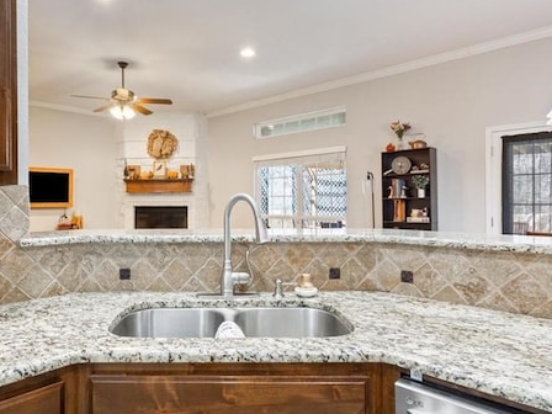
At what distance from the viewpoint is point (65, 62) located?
14.5ft

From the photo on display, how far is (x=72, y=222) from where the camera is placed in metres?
6.28

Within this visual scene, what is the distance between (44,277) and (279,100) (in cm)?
514

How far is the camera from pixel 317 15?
11.9ft

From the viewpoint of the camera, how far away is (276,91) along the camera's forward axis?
604cm

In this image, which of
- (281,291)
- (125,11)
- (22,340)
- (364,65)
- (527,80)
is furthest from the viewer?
(364,65)

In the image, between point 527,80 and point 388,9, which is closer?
point 388,9

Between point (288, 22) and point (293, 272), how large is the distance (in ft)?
9.04

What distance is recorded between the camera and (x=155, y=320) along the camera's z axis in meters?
1.58

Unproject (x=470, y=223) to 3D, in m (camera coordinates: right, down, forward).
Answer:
(2.06, 0.18, 4.67)

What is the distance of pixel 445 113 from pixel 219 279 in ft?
12.9

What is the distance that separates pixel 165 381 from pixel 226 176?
19.6 ft

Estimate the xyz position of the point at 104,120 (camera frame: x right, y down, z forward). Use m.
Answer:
(-2.99, -1.51, 6.82)

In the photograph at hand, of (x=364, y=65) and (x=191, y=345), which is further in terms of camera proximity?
(x=364, y=65)

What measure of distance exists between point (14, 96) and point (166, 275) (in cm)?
91

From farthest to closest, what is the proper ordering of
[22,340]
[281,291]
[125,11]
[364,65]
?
[364,65] > [125,11] > [281,291] > [22,340]

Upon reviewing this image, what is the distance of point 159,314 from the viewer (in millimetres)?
1581

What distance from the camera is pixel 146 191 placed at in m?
6.66

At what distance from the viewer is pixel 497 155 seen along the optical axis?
4.49m

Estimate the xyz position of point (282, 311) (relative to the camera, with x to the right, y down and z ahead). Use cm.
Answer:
(2, 41, 164)

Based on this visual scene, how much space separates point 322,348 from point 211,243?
0.79 meters

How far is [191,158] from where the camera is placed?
6820 millimetres

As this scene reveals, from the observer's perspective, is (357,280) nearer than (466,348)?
No
